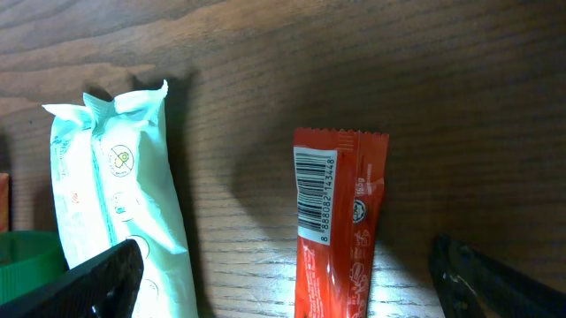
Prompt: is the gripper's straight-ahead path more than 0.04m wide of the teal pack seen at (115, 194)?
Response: Yes

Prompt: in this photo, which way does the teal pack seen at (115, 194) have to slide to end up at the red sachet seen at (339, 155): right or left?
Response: right

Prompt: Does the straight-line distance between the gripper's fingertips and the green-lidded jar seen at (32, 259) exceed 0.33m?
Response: No

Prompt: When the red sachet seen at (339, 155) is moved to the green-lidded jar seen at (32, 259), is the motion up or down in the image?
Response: down

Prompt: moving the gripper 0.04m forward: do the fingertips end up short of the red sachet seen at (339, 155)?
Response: No

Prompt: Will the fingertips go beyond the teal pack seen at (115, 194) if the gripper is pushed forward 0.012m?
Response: No

